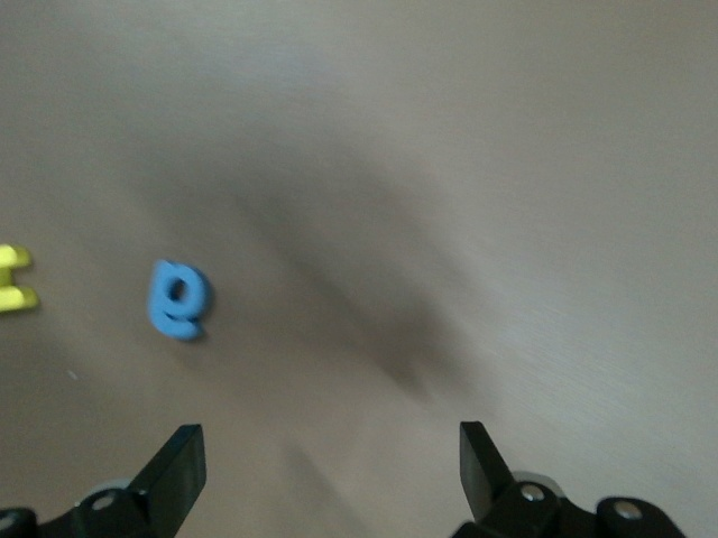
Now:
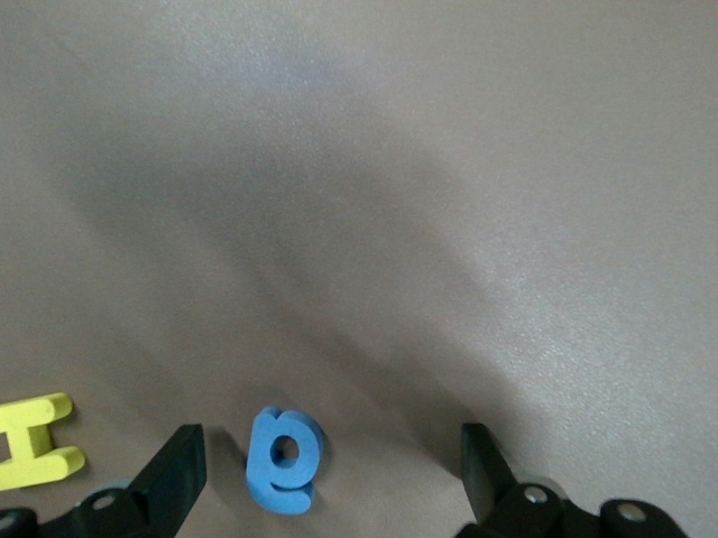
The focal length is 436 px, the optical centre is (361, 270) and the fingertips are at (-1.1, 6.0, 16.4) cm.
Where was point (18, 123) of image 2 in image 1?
out of view
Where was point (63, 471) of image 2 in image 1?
[18, 301]
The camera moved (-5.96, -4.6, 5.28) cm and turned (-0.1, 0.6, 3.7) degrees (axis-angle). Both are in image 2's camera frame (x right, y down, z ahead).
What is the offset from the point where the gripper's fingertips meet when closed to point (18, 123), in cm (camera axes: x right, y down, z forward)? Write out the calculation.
In image 1: out of view, so can't triangulate
Depth ≈ 15.5 cm
Right of the camera ≈ -12.4 cm
Down from the camera ≈ -5.3 cm
Offset = (right, down, depth) - fingertips = (-12.4, -5.3, 15.5) - (-1.1, 6.0, 16.4) = (-11.3, -11.3, -0.9) cm
If I closed now, would that point be between the fingertips? no
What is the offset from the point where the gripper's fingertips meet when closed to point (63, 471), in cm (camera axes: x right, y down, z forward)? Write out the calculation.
In image 1: (18, 301)
Lens distortion: small
Without the rotation = (18, 301) rotated by (0.1, -0.6, -3.7) degrees = (13, 323)
Shift in y = 323 - 471 = -148 px
Pixels from centre = 323 - 270 = 53 px
Depth = (focal length × move down - pixels from centre × move ahead) / shift = (436 × (-4.6) - 53 × 5.28) / (-148) = (-2005.6 - 279.84) / (-148) = -2285.44 / (-148) = 15.4 cm
Right of the camera = (x - centre x) × depth / focal length = (63 - 361) × 15.4 / 436 = -10.5 cm
Down from the camera = (y - centre y) × depth / focal length = (471 - 270) × 15.4 / 436 = 7.1 cm
Offset = (right, down, depth) - fingertips = (-10.5, 7.1, 15.4) - (-1.1, 6.0, 16.4) = (-9.4, 1.1, -1.0) cm
If I closed now, would that point be between the fingertips? no
